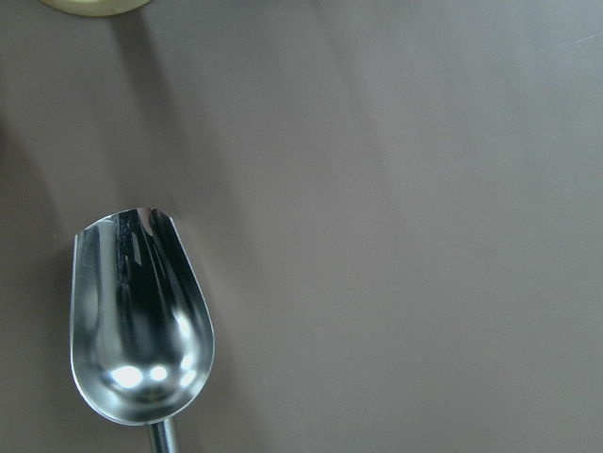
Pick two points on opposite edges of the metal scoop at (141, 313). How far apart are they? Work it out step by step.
Actual size: about 14.8 cm
Edges: (141, 209), (141, 424)
Size in pixels = 424 - 209 = 215 px
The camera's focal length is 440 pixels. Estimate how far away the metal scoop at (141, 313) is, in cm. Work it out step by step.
Depth = focal length * actual size / size in pixels = 440 * 14.8 / 215 = 30.3 cm
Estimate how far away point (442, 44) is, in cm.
34.3
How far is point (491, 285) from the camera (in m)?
0.352
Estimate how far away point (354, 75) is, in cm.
33.9
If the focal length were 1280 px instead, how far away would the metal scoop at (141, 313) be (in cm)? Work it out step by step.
Depth = focal length * actual size / size in pixels = 1280 * 14.8 / 215 = 88.1 cm
